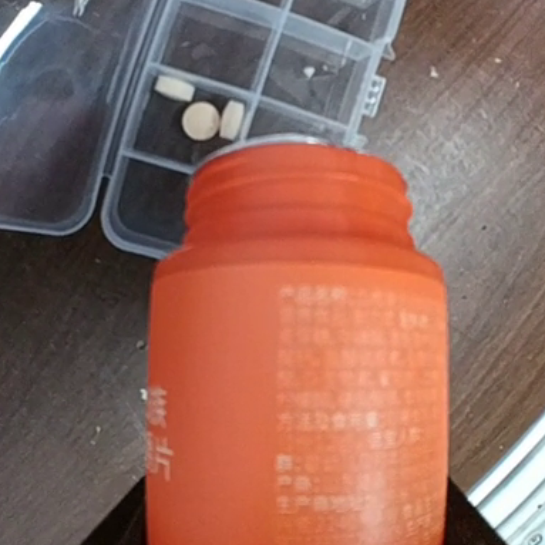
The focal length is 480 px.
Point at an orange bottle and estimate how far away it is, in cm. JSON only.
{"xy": [296, 403], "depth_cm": 5.8}
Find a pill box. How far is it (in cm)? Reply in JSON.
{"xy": [46, 10], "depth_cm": 12.2}
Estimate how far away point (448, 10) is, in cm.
14.8
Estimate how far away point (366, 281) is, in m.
0.062
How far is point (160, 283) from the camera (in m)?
0.073
